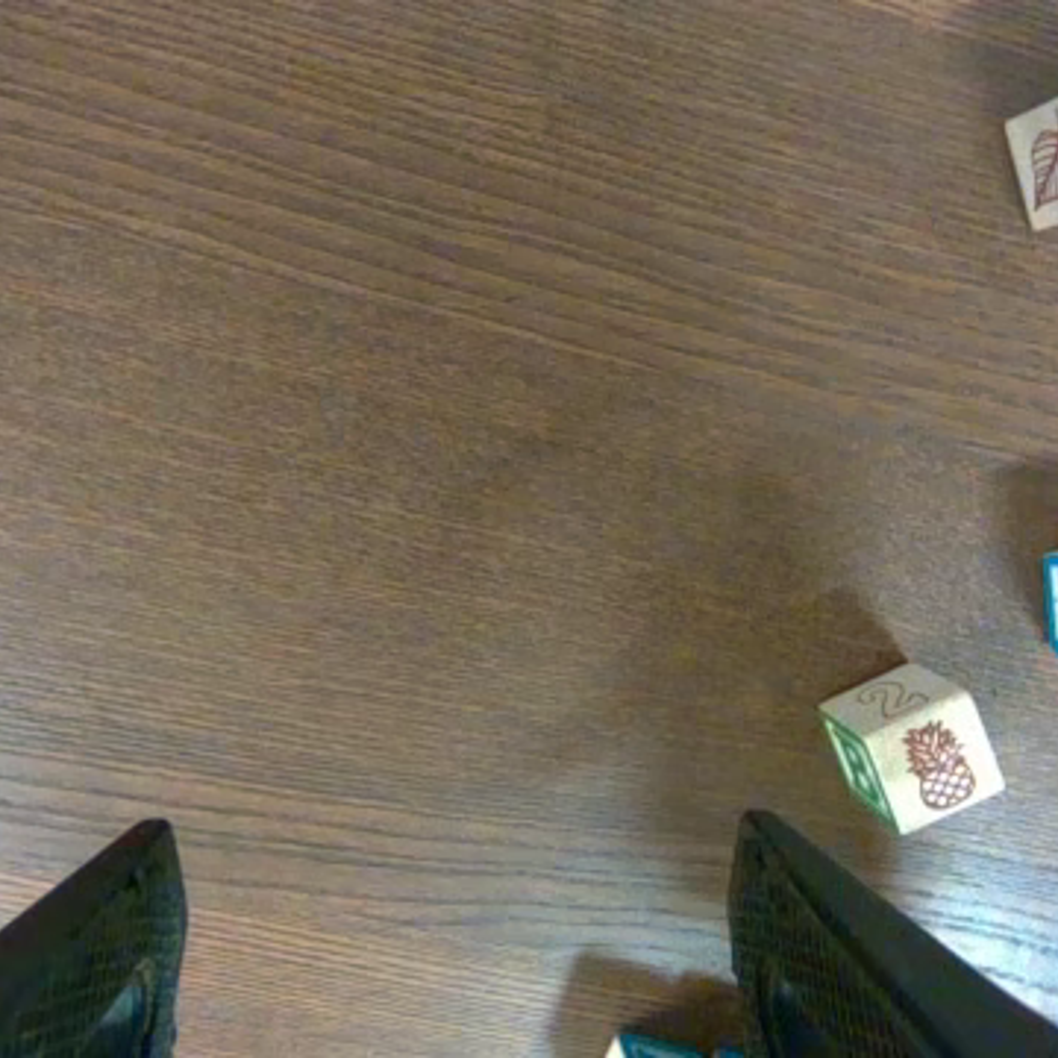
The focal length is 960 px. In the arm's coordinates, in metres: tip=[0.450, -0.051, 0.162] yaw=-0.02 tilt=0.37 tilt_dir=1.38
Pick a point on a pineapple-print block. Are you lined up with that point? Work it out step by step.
Pineapple-print block: at (903, 721)
Spot straight below the gripper: (420, 595)
Offset right in the picture: about 0.125 m
Offset up in the picture: about -0.028 m
Picture right, in the arm's axes = (cos(yaw), sin(yaw)) = (cos(-0.02), sin(-0.02)) = (1.000, -0.020)
Picture up, in the arm's axes = (-sin(yaw), cos(yaw)) = (0.020, 1.000)
Move = offset right * picture right + offset up * picture up = 0.125 * (1.000, -0.020) + (-0.028) * (0.020, 1.000) = (0.124, -0.030) m
Goal = tip + move = (0.450, -0.051) + (0.124, -0.030) = (0.574, -0.081) m
Length of the move = sqrt(0.124^2 + (-0.030)^2) = 0.128 m
Lined up (within 0.02 m)? 0.128 >= 0.02, so no
